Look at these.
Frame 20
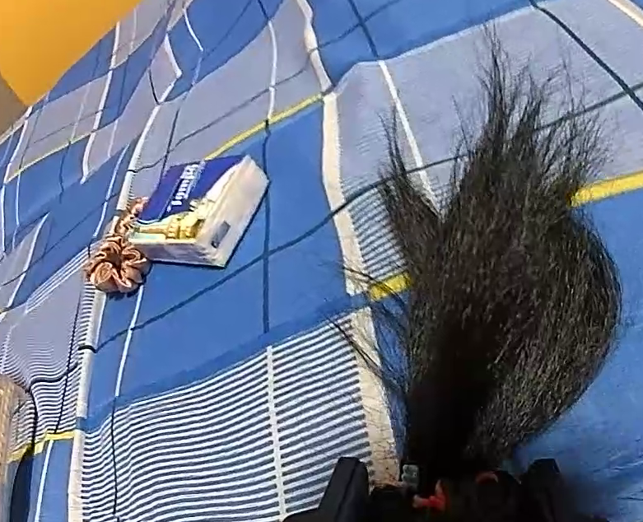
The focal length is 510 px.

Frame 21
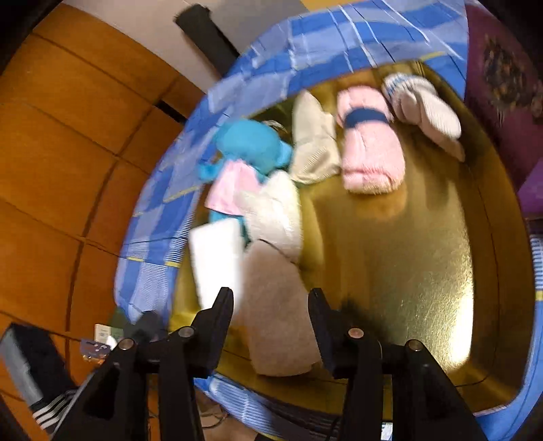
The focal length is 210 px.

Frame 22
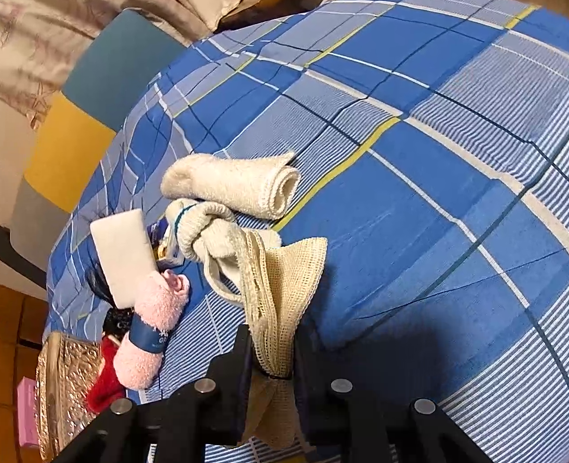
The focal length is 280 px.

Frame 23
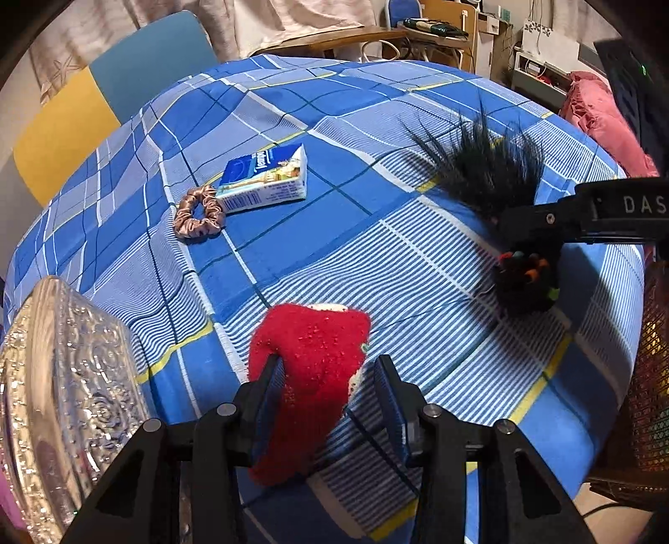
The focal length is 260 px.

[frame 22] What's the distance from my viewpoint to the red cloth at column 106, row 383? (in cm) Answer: 21.9
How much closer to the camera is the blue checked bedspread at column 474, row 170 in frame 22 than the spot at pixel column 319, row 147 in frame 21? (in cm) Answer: 4.4
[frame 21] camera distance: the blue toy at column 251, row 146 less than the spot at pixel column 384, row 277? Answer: No
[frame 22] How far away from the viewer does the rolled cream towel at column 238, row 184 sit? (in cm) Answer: 21.1
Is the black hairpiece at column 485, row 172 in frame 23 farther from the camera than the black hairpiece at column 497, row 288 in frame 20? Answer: Yes
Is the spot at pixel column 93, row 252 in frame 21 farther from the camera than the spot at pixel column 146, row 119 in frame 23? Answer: Yes
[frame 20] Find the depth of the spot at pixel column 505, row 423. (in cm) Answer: 11.3
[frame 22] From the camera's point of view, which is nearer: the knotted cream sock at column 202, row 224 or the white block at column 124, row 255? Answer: knotted cream sock
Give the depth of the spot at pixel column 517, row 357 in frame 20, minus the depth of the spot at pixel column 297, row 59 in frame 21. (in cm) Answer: -23.7
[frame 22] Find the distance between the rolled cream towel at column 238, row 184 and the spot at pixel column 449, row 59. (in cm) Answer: 21.7
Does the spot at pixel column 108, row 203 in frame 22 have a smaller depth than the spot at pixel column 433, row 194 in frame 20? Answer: No
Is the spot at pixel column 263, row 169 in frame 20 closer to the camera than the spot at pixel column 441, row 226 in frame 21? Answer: No
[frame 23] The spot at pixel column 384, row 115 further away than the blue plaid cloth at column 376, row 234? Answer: Yes
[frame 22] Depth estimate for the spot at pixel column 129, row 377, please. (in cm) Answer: 20.7
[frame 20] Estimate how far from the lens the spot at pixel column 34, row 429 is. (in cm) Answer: 27.7
